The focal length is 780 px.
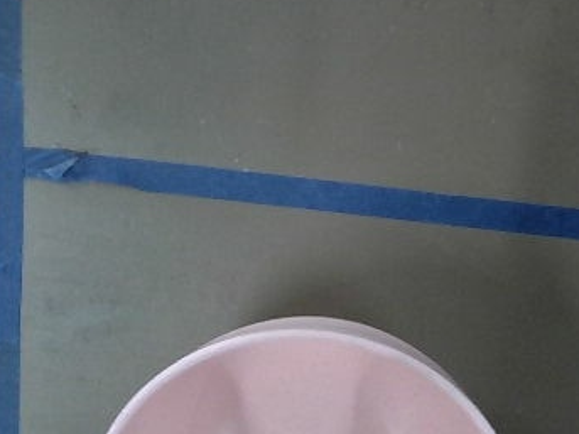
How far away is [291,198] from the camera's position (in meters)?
0.248

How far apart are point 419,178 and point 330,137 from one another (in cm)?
3.0

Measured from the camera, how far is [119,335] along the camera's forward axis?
0.867ft

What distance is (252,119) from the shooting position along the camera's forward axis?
244 millimetres

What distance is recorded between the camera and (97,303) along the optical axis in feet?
0.862

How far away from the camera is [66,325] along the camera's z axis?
266 mm

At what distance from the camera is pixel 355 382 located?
0.254 m

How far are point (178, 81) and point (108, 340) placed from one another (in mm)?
89

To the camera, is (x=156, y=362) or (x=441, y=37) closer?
(x=441, y=37)

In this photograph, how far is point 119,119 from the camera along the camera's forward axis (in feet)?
0.817

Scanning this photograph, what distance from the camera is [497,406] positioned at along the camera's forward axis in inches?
10.03

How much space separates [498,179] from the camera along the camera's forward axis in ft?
0.784

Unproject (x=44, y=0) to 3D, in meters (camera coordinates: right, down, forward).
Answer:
(-0.073, -0.064, 0.244)

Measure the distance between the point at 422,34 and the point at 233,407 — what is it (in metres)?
0.135

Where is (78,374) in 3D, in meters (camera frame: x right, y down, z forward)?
(-0.071, 0.053, 0.269)

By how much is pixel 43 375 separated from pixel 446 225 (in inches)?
5.67

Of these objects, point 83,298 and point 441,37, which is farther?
point 83,298

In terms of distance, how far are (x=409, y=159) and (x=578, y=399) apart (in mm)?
98

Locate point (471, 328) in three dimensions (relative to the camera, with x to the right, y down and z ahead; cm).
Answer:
(5.9, 3.6, 25.0)

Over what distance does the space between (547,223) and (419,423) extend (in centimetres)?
7.5
